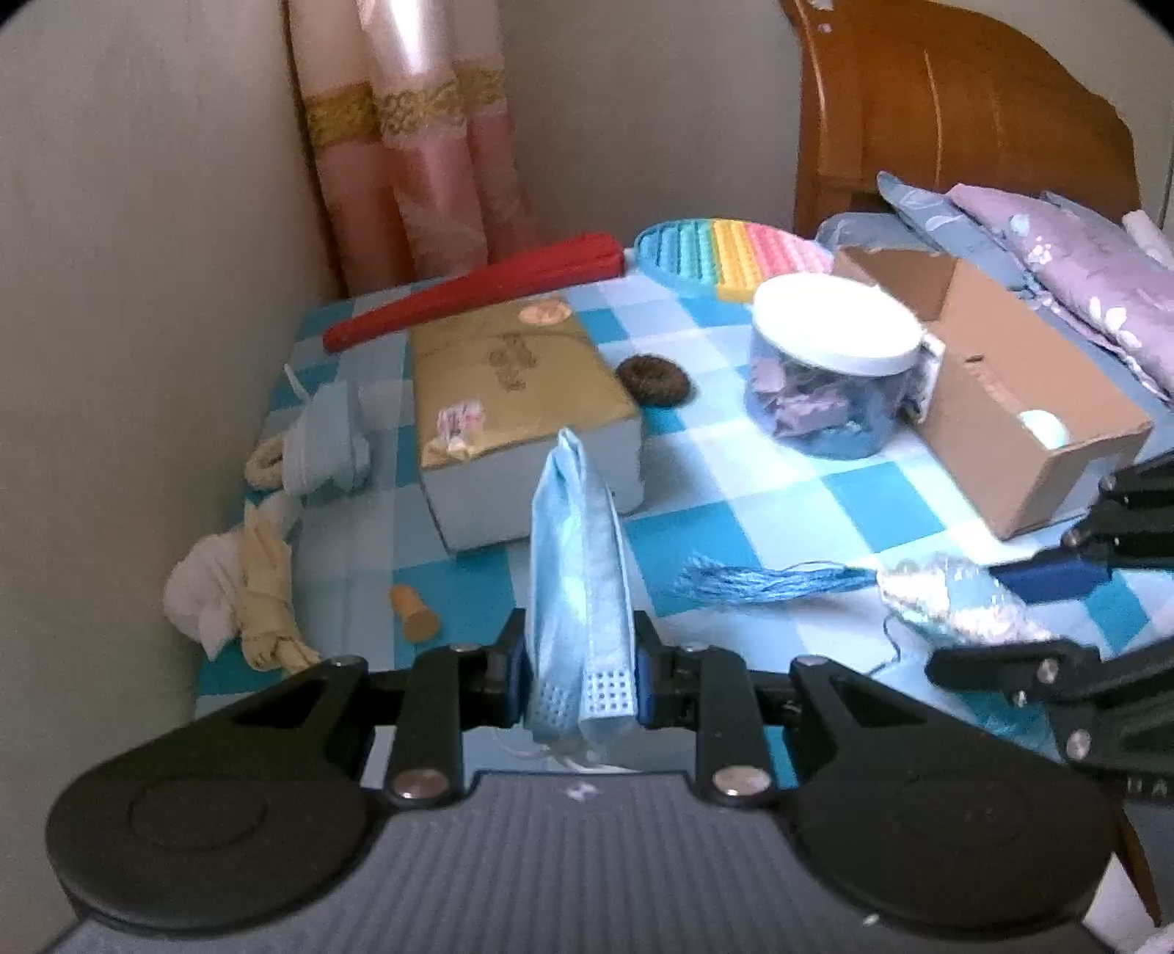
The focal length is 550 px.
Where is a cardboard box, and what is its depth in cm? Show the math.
Pixel: (532, 379)
Endpoints: (417, 443), (625, 392)
Apparent span = sqrt((625 - 417)^2 + (443 - 392)^2) = 214 px
True span ≈ 9.2 cm
Distance from the camera = focal length * true span / apparent span = 550 * 9.2 / 214 = 23.6 cm
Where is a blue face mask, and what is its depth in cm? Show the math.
Pixel: (580, 641)
Endpoints: (530, 589), (628, 588)
Apparent span = sqrt((628 - 530)^2 + (589 - 588)^2) = 98 px
True span ≈ 2.4 cm
Distance from the camera = focal length * true span / apparent span = 550 * 2.4 / 98 = 13.5 cm
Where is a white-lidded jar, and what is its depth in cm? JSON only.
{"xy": [833, 346], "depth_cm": 24.3}
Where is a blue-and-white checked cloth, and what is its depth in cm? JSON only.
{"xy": [727, 494], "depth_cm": 27.1}
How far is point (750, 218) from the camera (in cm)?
118.2
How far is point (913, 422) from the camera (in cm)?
29.1
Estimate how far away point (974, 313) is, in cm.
34.2
